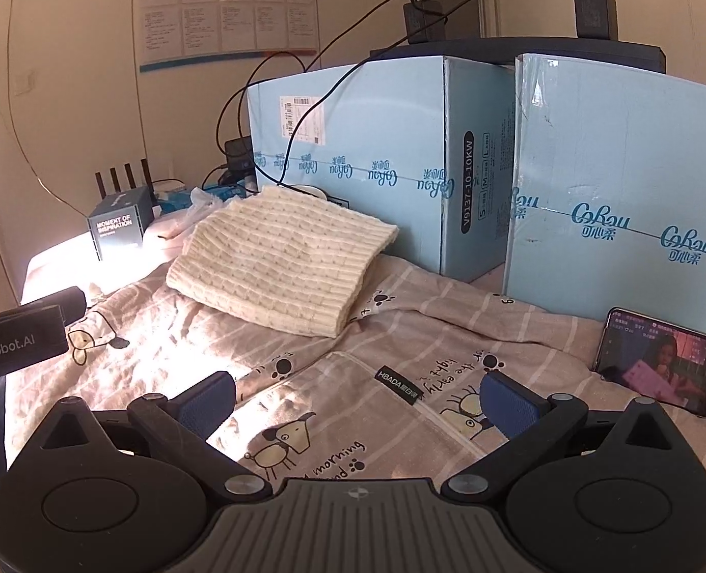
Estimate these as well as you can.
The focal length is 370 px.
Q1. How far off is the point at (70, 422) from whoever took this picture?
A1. 6.8 cm

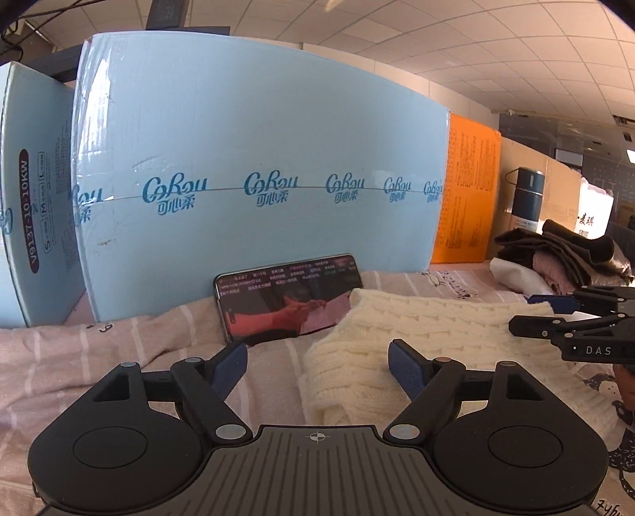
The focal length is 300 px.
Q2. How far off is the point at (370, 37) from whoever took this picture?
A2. 284.6 cm

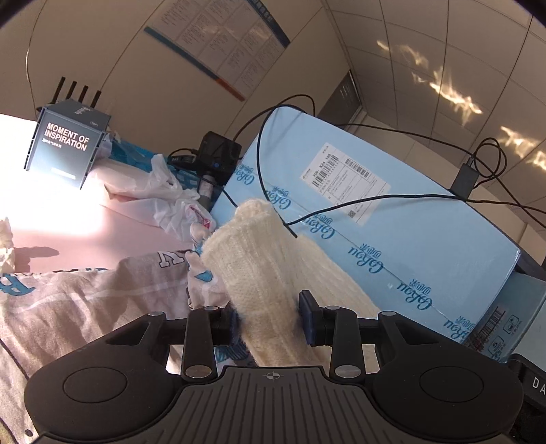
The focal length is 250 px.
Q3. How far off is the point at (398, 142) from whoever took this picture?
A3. 364.3 cm

